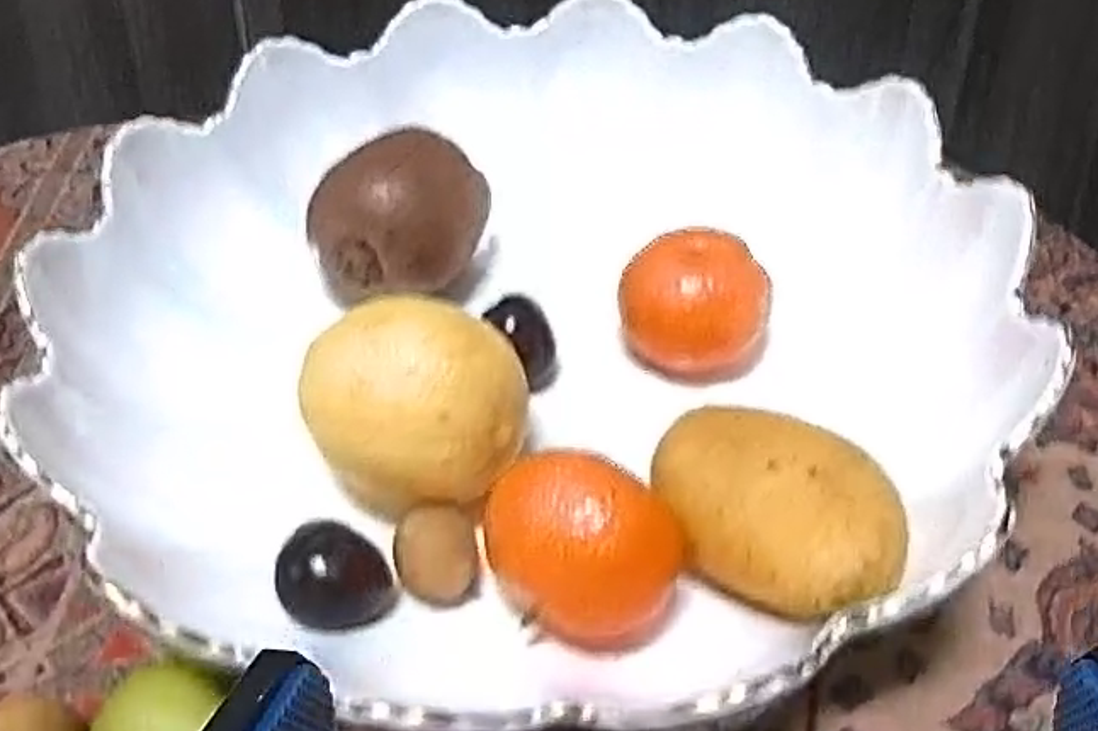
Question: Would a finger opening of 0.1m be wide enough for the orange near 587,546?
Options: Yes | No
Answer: Yes

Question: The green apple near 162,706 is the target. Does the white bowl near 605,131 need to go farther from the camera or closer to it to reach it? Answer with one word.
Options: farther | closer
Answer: closer

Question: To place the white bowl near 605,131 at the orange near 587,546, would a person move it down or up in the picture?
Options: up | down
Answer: down

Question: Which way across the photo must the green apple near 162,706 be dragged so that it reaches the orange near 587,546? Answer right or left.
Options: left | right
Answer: right

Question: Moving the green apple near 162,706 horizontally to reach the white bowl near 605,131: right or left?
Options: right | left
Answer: right

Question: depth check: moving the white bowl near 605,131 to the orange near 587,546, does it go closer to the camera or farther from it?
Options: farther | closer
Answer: closer

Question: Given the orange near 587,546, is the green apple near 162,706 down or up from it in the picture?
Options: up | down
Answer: down

